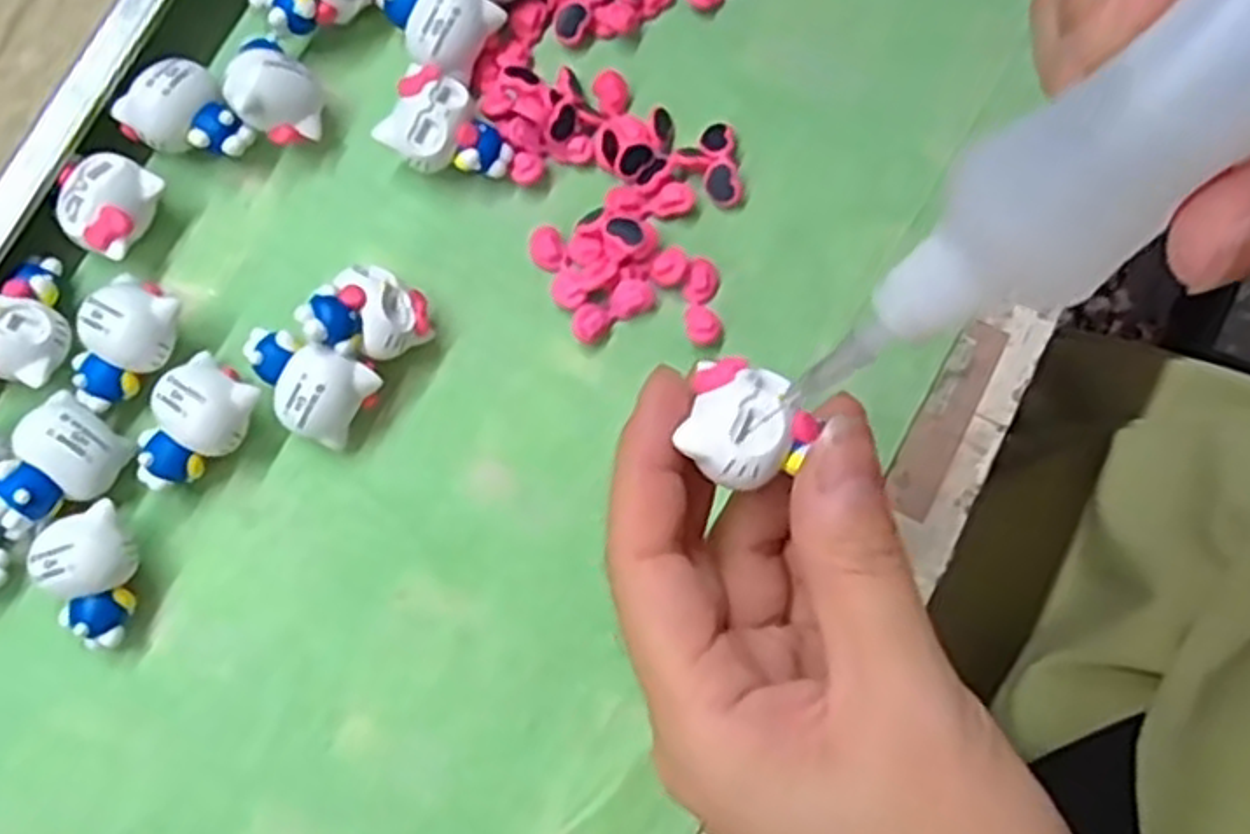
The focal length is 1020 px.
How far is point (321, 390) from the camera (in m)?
0.251
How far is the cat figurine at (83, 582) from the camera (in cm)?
25.3
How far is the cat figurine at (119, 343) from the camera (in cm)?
26.2
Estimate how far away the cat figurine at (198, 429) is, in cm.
25.9
